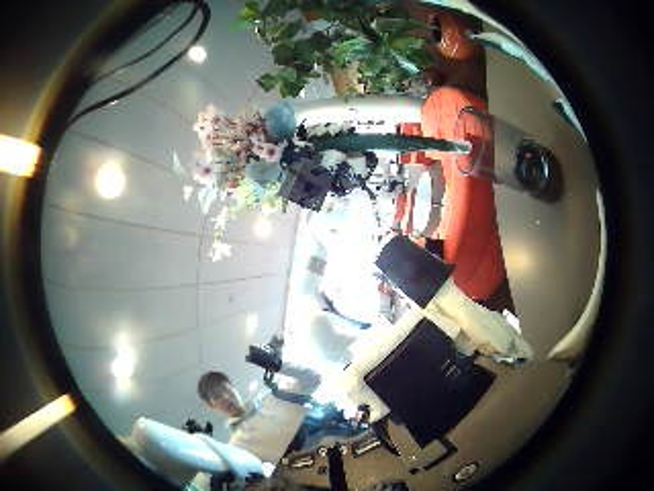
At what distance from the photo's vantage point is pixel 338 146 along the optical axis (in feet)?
0.80

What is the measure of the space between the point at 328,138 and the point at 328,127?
0.02 m

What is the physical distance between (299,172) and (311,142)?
0.328 ft

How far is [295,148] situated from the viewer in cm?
23.5

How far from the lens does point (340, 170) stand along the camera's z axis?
10.21 inches

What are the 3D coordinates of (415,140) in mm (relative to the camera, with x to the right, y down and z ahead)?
(149, -160, 190)

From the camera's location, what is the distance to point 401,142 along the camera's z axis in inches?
7.88

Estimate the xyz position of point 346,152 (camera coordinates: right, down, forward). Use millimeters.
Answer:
(46, -162, 254)

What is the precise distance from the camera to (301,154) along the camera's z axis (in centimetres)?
23.9

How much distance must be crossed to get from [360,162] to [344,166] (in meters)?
0.03

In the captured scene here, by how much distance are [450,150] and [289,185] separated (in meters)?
0.27

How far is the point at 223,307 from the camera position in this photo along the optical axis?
6.282 ft

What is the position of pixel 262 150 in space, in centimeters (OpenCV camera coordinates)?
(-9.0, -14.1, 20.8)

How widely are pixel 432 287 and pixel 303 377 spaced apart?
0.78 m

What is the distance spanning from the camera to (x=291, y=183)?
0.21m

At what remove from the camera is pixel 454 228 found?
76.2 centimetres

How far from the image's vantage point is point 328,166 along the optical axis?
0.837ft
